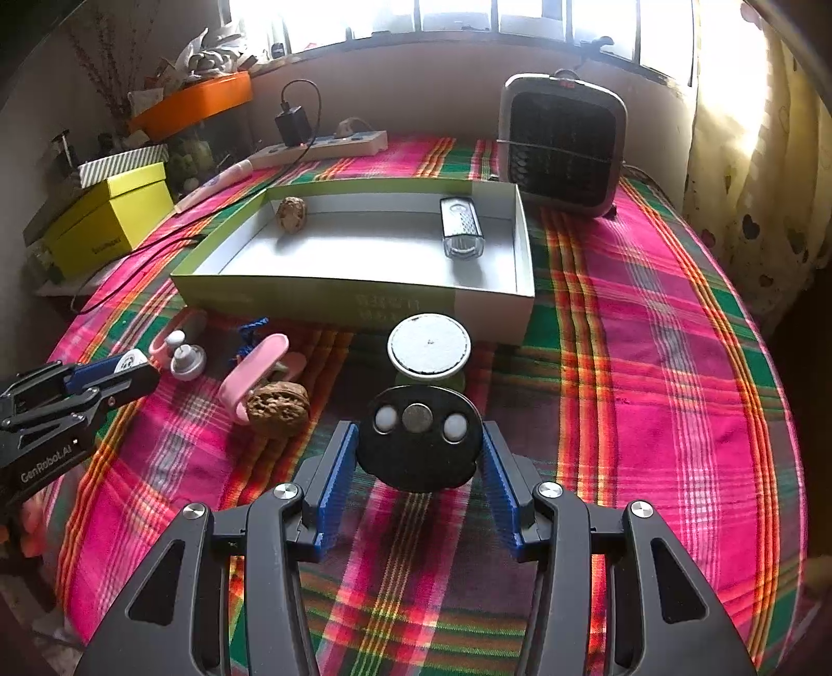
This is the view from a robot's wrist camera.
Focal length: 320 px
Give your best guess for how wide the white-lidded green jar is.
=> 3.4cm
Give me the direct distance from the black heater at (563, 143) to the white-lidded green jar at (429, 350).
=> 22.8cm
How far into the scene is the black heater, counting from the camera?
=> 21.0cm
